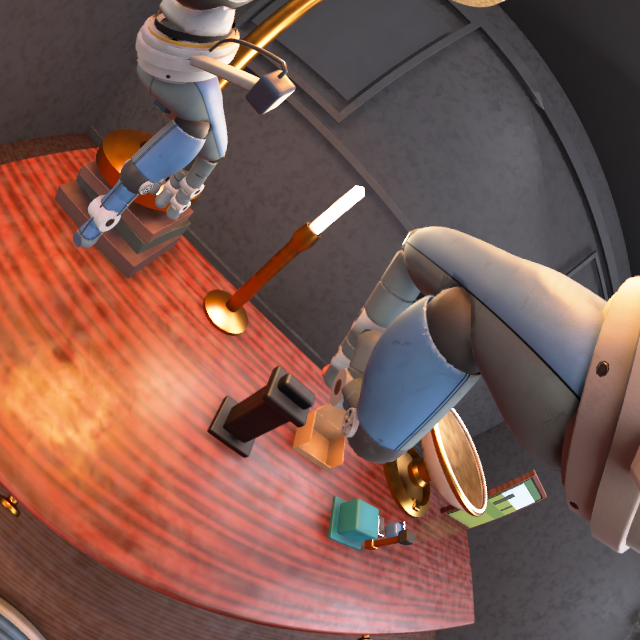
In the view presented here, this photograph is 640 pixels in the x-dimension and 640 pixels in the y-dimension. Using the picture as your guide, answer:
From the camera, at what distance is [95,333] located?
1.412 feet

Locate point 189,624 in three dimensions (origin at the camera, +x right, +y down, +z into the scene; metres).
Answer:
(-0.508, 1.186, 0.614)

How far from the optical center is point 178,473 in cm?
41.8

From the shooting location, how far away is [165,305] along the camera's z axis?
60.6 cm

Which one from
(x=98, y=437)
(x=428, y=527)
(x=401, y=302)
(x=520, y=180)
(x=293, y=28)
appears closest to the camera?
(x=401, y=302)

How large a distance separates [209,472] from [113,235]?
1.748 feet

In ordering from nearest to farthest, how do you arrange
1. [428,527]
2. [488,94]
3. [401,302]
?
[401,302], [428,527], [488,94]

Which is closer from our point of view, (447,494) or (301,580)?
(301,580)

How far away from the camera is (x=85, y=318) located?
0.425 metres

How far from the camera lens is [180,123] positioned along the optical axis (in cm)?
21.4

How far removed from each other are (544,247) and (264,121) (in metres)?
2.172

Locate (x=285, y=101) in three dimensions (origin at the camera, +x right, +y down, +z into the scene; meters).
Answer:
(-0.219, -1.389, 1.501)

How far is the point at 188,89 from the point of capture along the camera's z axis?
17.4 centimetres

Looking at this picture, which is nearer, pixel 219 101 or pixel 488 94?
pixel 219 101

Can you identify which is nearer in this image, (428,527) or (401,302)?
(401,302)

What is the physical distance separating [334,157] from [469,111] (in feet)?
3.121

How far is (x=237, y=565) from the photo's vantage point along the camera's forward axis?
1.234ft

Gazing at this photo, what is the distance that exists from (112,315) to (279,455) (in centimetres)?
47.0

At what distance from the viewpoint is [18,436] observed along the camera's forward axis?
0.763 feet

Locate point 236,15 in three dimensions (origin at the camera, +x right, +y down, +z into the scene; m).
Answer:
(-0.566, -2.063, 1.160)

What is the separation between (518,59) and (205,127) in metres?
2.133

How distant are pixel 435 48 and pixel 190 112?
1.870 metres

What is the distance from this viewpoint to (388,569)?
1.994 ft
